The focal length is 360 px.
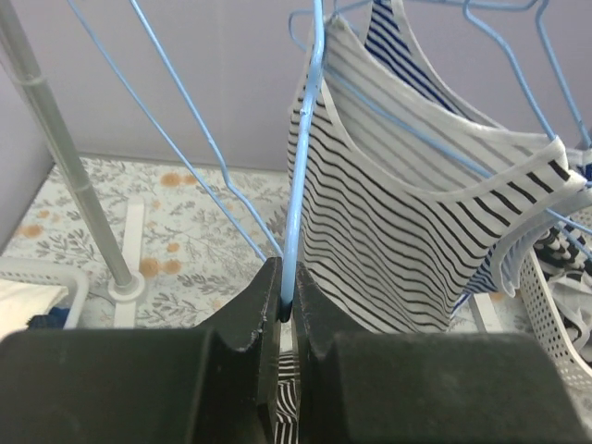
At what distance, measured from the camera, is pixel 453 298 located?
432 millimetres

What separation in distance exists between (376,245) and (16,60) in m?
0.411

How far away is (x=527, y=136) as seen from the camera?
28.2 cm

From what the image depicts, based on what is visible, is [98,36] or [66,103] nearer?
[98,36]

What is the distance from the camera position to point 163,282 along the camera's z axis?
23.70 inches

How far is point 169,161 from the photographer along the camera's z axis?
0.763 m

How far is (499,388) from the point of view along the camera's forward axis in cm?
3.1

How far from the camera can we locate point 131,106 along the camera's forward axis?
68.6cm

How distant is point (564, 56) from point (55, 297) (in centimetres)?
84.3

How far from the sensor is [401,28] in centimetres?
35.7

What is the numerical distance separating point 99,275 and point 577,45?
850 mm

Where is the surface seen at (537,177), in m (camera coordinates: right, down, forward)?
(0.196, -0.038, 0.282)

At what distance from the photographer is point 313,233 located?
0.564 meters

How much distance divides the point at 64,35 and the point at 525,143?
0.673 m

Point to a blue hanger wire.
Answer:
(301,175)

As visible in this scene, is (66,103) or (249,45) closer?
(249,45)

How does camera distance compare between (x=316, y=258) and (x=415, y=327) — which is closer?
(x=415, y=327)

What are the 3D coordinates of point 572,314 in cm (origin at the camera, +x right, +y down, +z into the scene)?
(41.4, 13.1, 52.3)
